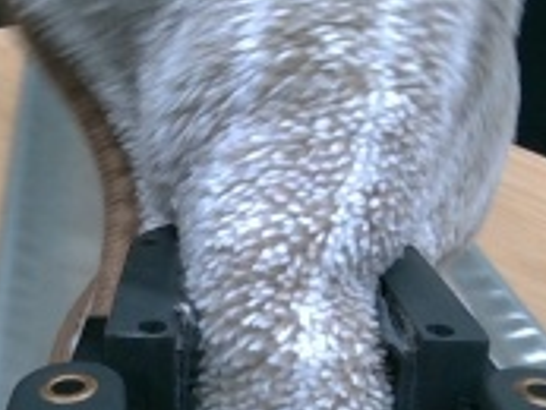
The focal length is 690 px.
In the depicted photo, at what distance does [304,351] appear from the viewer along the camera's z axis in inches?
3.21

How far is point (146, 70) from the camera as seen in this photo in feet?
0.343

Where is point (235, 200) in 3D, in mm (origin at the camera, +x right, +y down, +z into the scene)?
(-5, -1, 90)

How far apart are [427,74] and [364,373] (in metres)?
0.044

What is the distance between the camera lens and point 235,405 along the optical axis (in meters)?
0.081

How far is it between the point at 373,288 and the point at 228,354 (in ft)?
0.071

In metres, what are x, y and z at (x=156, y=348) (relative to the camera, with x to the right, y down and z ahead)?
(-0.013, 0.016, 0.075)

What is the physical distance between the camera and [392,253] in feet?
0.314

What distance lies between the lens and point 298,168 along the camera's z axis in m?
0.092

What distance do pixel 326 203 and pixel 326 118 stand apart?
12mm

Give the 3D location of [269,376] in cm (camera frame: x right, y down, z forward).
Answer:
(0.0, 2.1, 8.1)

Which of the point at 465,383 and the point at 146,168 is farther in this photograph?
the point at 146,168

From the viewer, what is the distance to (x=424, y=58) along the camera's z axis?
0.101 meters

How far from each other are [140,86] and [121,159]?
0.016 m

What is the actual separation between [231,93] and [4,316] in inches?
9.31

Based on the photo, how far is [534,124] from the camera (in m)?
1.674

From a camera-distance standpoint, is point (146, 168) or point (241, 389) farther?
point (146, 168)

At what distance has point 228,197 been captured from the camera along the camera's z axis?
9.1 cm

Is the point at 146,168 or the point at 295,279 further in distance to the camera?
the point at 146,168

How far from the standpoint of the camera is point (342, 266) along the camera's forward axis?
0.089 meters

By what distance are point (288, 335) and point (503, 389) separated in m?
0.024
